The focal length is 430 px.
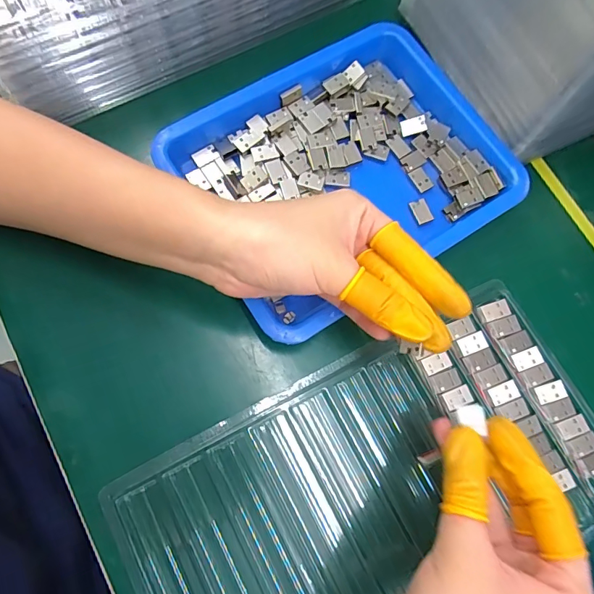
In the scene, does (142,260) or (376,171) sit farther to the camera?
(376,171)

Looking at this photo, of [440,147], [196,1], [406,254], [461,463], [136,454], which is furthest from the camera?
[440,147]

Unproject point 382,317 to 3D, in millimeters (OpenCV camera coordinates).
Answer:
(42, 10, 214)

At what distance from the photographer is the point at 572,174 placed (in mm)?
336

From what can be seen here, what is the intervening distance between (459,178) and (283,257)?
0.18 m

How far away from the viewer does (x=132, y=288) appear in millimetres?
293

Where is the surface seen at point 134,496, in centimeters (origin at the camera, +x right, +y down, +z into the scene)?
(-9.6, 11.7, 24.5)

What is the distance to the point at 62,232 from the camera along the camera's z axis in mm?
258

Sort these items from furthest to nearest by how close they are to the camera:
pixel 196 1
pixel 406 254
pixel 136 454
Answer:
pixel 196 1 > pixel 136 454 > pixel 406 254

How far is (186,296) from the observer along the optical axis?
0.29 meters

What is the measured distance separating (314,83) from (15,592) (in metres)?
0.42

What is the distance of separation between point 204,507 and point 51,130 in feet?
0.77

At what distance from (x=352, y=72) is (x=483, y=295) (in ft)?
0.62

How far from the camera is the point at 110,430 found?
0.26m

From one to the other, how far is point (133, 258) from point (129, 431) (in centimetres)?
10.9

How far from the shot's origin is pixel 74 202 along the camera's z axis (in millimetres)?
235

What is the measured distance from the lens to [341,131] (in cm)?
32.2

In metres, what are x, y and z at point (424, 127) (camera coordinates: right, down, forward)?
(0.093, -0.125, 0.323)

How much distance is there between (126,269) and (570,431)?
31.0 centimetres

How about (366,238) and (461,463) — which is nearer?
(461,463)

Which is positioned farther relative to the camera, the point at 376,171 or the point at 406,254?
the point at 376,171

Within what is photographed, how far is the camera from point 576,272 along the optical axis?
0.32 metres

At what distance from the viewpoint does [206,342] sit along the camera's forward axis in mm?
287
